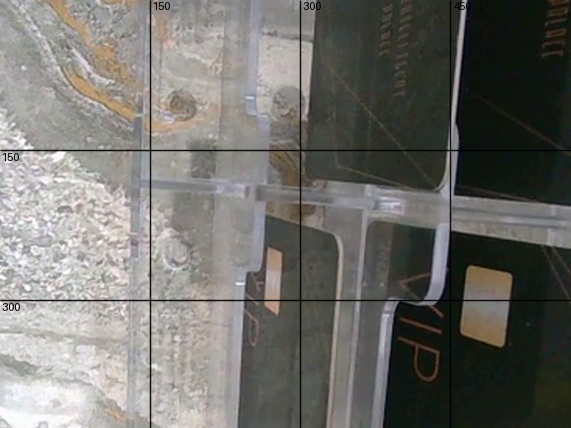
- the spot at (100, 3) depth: 150 mm
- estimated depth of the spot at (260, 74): 153 mm
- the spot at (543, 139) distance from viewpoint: 84 mm
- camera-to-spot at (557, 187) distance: 82 mm
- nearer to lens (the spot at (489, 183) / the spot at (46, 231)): the spot at (489, 183)
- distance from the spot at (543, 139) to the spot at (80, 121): 110 mm
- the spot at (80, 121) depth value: 151 mm
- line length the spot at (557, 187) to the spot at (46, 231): 120 mm
